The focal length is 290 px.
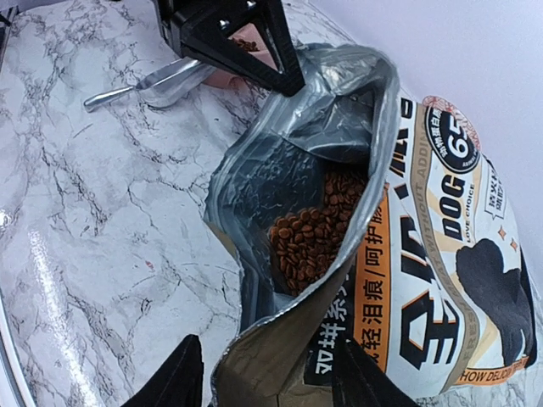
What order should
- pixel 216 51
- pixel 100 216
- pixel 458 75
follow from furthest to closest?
pixel 458 75 > pixel 100 216 > pixel 216 51

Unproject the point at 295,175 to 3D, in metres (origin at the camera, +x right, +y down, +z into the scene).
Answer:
(0.021, -0.017, 0.198)

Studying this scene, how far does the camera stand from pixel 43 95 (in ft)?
0.94

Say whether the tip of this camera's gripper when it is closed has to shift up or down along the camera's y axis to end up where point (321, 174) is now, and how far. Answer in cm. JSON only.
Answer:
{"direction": "up", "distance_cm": 7.1}

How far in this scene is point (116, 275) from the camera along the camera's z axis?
222mm

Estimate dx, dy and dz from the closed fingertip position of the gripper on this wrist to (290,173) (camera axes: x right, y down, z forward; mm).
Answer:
(17, -71, 103)

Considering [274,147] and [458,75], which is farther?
[458,75]

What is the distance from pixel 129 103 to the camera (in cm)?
31.6

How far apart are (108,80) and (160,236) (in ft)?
0.77

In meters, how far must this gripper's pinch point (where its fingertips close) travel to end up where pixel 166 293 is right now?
0.16

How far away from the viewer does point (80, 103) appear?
11.64 inches

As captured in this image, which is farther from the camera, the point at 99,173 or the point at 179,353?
the point at 99,173

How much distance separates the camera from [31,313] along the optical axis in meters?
0.18

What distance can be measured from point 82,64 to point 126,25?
13.0 cm

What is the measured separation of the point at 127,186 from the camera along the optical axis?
26.6 centimetres

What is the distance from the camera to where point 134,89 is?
330 mm

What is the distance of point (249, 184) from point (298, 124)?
0.05 meters

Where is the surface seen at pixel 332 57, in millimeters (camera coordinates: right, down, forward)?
(42, -90, 165)

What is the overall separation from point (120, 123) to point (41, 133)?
3.89 inches

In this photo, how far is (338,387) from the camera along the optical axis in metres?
0.08

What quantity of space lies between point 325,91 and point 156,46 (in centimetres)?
33.8

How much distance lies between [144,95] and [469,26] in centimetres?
58.2

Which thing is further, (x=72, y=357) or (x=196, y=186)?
(x=196, y=186)

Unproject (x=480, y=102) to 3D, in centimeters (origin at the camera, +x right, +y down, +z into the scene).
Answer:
(41.7, -19.1, 43.5)

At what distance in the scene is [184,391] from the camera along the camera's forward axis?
0.238 ft

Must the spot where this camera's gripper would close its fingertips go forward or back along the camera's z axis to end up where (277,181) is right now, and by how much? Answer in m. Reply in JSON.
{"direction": "forward", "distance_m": 0.102}

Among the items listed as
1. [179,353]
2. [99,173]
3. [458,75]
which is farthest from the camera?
[458,75]
